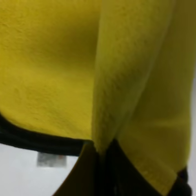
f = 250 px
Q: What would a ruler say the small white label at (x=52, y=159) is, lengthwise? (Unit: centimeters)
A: 2.5 centimeters
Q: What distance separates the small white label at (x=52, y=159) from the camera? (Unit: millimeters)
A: 209 millimeters
